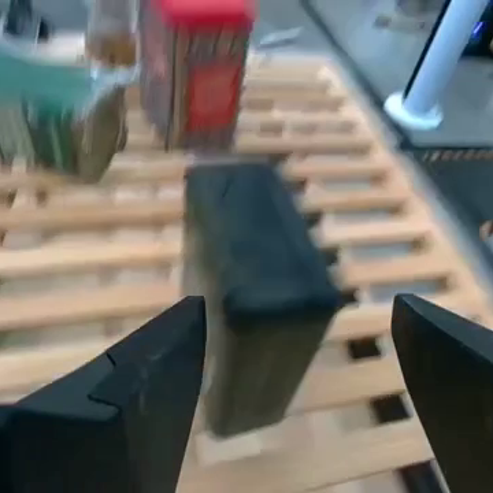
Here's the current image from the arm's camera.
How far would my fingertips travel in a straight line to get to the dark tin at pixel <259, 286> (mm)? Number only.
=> 13
